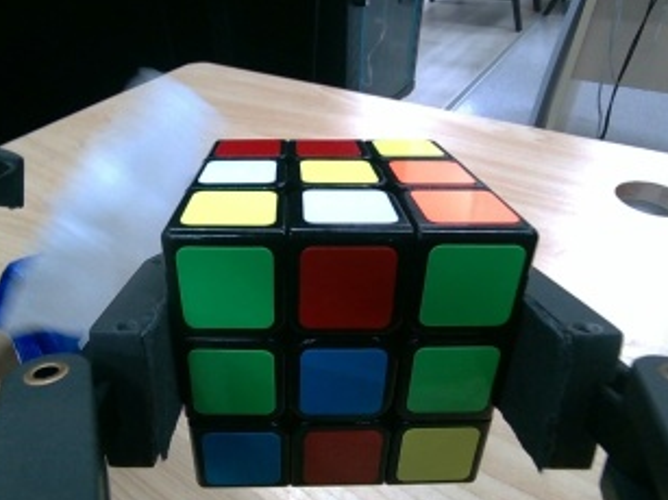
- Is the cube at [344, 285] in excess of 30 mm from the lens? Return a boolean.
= true
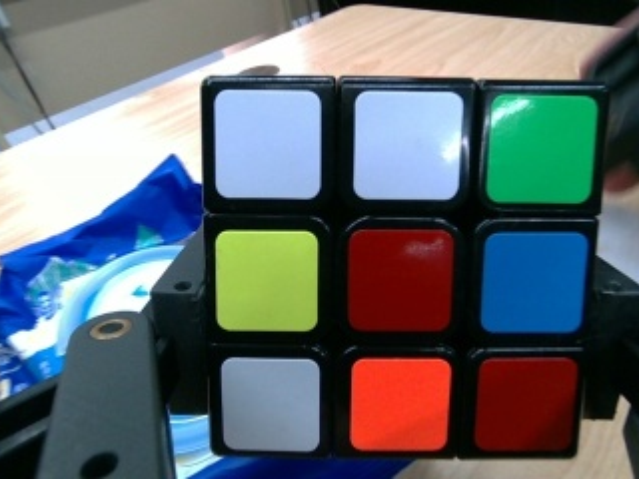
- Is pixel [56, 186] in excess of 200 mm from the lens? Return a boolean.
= true
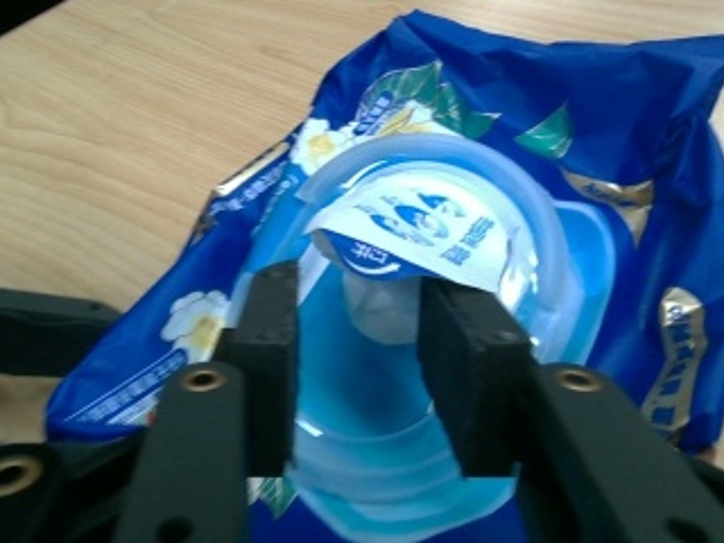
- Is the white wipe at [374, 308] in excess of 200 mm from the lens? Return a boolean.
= false
